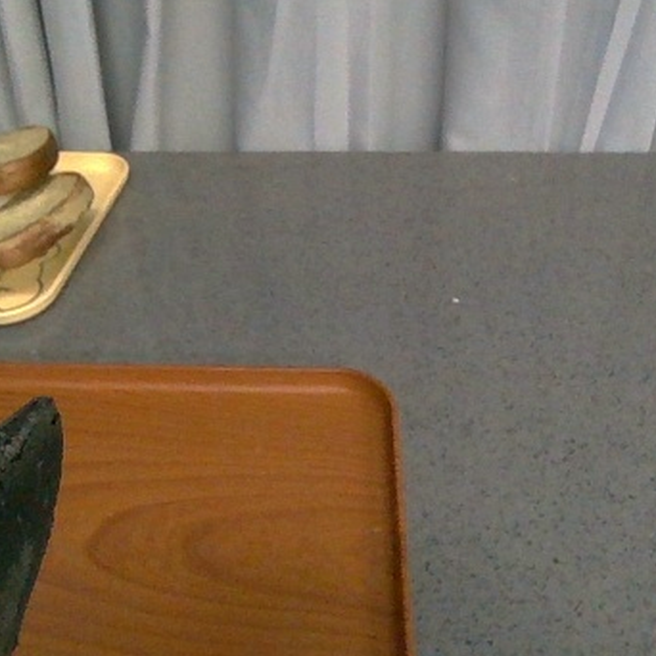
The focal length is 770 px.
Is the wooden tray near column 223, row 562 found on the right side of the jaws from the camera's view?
nope

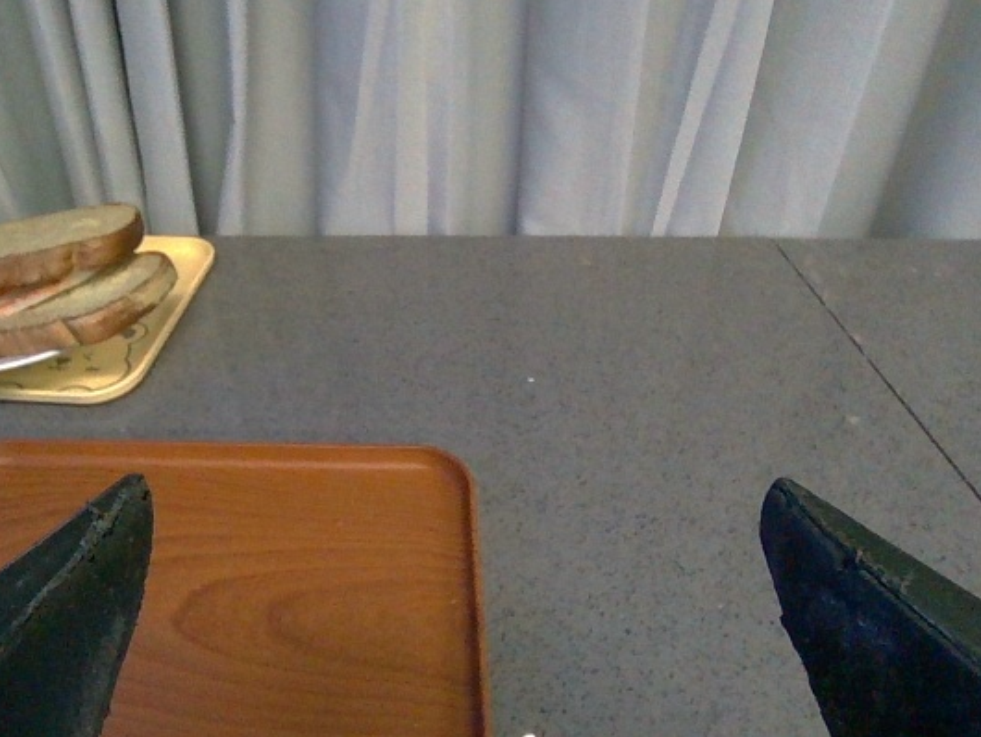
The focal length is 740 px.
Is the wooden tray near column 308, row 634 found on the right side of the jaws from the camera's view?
nope

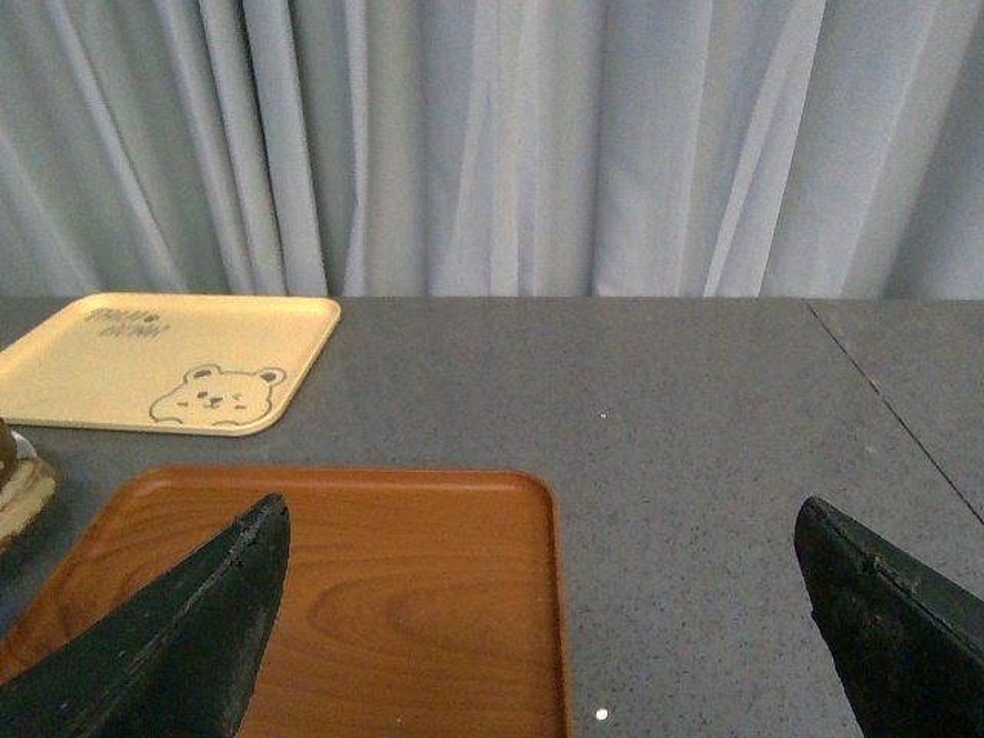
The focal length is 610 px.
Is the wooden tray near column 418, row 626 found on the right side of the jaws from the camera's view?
nope

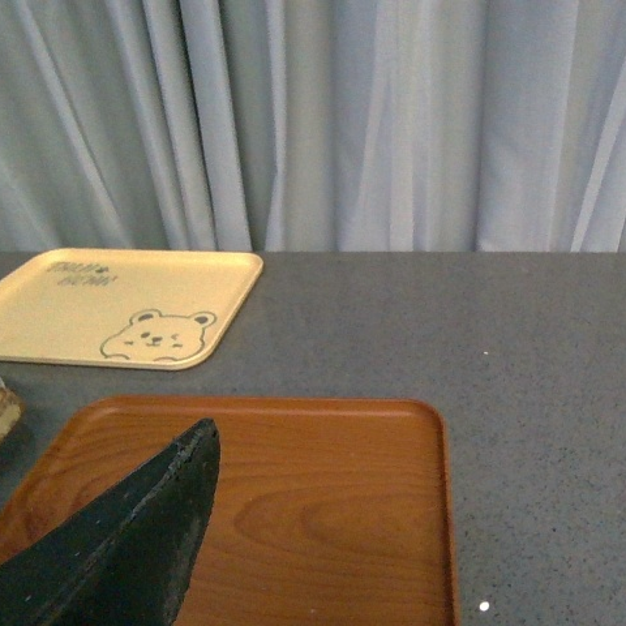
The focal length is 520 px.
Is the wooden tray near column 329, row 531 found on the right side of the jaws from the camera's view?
nope

